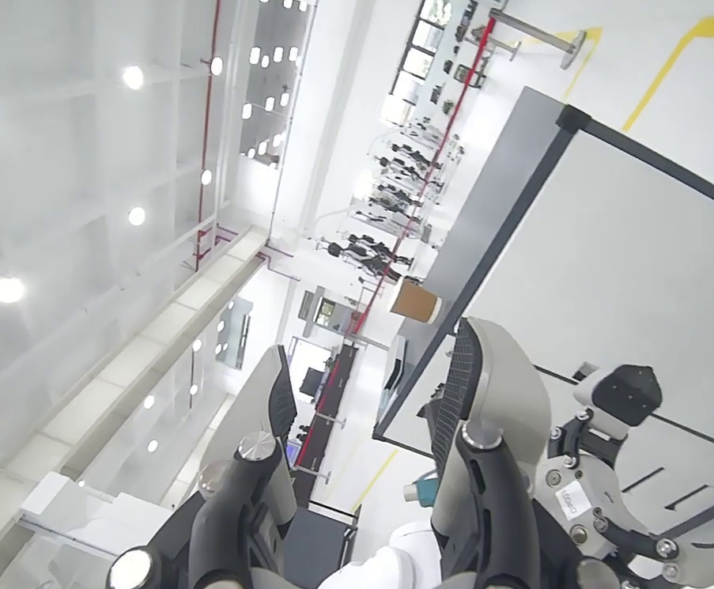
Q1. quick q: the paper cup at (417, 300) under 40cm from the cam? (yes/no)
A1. no

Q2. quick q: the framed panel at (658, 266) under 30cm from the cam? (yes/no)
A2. no

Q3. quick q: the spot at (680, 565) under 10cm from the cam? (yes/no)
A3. no

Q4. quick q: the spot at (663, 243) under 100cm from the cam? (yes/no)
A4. yes

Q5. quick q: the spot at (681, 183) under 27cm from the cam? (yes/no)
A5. no

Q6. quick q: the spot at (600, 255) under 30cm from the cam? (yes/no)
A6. no

